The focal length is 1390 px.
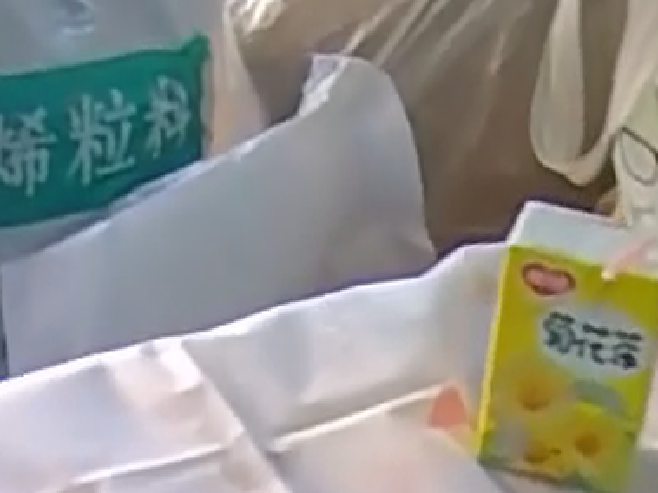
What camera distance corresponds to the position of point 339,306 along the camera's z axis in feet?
2.185

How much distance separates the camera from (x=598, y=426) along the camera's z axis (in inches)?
21.79

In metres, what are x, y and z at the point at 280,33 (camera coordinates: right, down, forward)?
(-0.039, -0.174, 1.149)

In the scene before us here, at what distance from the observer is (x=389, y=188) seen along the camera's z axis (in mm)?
972

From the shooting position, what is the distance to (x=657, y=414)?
1.980 feet

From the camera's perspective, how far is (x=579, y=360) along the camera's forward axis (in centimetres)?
54.6

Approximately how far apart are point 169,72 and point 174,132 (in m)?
0.063

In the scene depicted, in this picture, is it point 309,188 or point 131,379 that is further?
point 309,188

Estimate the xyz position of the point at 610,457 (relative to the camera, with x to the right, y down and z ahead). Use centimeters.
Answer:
(11.4, 8.6, 56.0)

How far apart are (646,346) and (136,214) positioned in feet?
1.602

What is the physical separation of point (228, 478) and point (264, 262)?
1.487 ft

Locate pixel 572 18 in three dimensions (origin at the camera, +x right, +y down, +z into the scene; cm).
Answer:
(9.8, -9.3, 55.7)

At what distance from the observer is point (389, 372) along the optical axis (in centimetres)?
61.6

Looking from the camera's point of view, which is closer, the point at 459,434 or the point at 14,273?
the point at 459,434

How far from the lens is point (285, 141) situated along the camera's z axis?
3.014ft

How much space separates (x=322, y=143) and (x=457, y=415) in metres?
0.365

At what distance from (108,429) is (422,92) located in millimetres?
594

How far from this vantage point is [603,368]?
1.787ft

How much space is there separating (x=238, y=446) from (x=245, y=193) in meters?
0.398

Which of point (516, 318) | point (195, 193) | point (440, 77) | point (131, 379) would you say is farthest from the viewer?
point (440, 77)

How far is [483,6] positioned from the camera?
1.076 meters

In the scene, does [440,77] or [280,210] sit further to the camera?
[440,77]

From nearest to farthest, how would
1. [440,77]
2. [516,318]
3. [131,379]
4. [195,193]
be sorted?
[516,318], [131,379], [195,193], [440,77]
